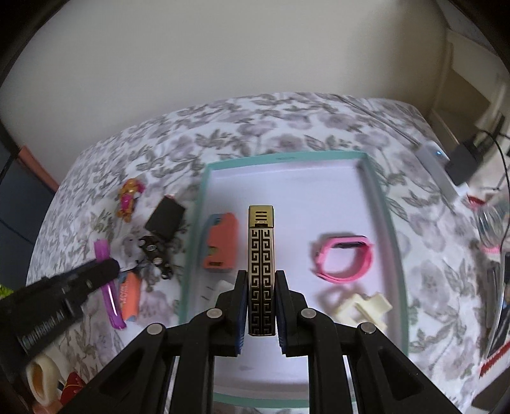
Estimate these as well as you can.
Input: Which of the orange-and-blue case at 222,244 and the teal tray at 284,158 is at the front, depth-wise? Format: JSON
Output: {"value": "orange-and-blue case"}
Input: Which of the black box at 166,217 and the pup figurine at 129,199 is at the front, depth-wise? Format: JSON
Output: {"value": "black box"}
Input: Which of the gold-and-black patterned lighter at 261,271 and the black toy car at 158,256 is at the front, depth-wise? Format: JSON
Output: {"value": "gold-and-black patterned lighter"}
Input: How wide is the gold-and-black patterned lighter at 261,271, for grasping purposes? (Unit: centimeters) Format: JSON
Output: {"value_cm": 1.5}
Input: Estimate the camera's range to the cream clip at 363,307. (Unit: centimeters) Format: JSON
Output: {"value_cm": 15.2}
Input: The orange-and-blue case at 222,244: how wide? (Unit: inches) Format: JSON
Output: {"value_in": 1.8}
